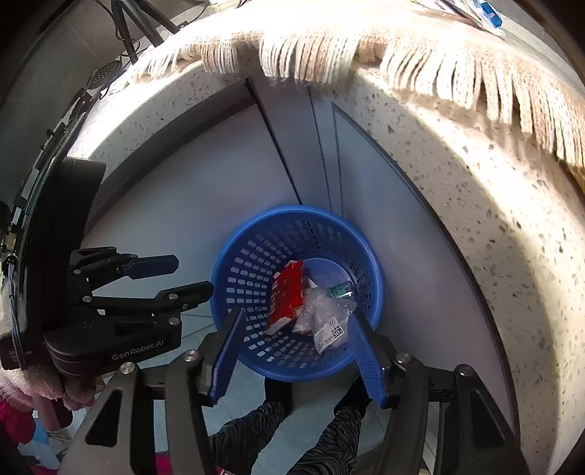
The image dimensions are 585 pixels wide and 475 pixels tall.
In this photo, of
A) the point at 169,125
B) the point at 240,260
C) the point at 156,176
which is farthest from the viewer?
the point at 240,260

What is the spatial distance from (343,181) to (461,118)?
0.220 meters

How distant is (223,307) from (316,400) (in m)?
0.653

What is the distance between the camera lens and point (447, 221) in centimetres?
6.9

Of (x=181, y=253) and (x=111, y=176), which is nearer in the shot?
(x=111, y=176)

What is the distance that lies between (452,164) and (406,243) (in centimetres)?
13.1

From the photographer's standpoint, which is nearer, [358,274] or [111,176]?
[111,176]

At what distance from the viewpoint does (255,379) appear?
0.824 metres

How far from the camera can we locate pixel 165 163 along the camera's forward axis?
18.3 centimetres

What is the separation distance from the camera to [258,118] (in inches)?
7.53

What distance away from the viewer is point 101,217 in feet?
0.598

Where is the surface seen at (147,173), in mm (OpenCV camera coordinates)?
(-146, -81, 179)

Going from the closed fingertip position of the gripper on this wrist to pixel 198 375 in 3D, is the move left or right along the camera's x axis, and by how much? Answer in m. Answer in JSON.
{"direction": "left", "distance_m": 0.037}

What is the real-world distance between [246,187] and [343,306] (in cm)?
25.8

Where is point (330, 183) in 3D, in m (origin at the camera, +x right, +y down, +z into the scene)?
(0.054, -0.107, 0.327)

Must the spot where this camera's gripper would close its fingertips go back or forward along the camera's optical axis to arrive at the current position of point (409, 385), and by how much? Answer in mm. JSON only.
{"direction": "back", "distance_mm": 69}

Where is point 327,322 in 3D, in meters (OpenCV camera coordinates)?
(0.057, 0.120, 0.382)

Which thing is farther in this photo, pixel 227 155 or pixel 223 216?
pixel 223 216

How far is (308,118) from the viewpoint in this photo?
214 millimetres

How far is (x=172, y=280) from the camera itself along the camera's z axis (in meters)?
0.381

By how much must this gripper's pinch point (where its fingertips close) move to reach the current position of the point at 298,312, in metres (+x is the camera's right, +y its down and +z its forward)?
(0.006, 0.067, 0.262)

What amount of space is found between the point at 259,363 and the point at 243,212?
0.224 metres

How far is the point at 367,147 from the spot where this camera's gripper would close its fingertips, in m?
0.130

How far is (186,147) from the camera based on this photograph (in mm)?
181

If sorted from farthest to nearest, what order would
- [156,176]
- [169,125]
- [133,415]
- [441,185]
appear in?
[156,176] → [169,125] → [441,185] → [133,415]

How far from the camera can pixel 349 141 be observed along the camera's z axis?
0.176 metres

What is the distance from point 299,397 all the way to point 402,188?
0.862 m
